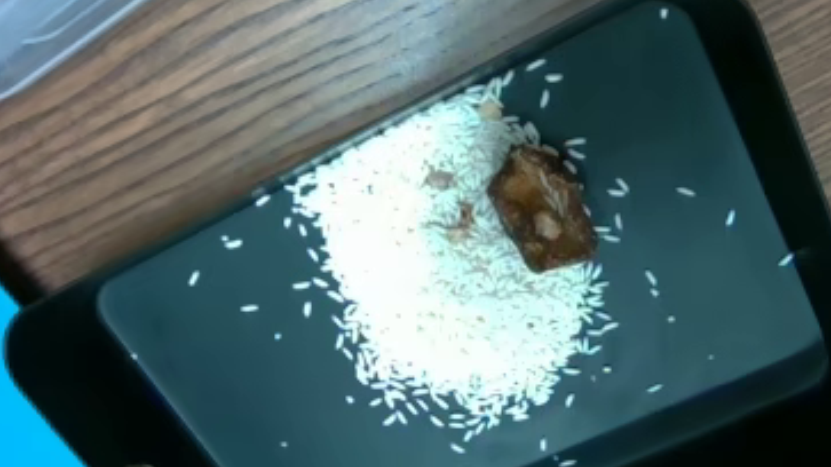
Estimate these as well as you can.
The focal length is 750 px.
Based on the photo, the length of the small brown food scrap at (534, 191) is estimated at 1.7 inches.
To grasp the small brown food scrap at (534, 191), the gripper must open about 1.1 inches.
